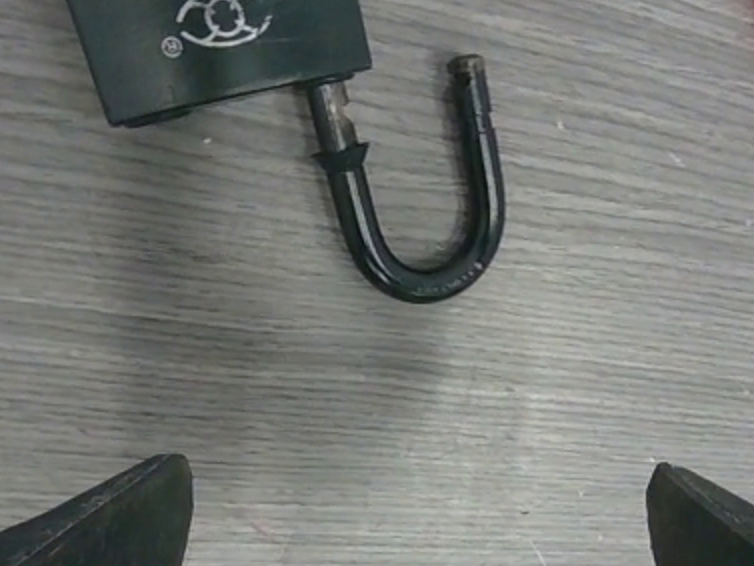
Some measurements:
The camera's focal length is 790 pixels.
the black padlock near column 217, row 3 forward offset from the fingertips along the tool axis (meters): 0.06
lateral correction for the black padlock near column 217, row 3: left
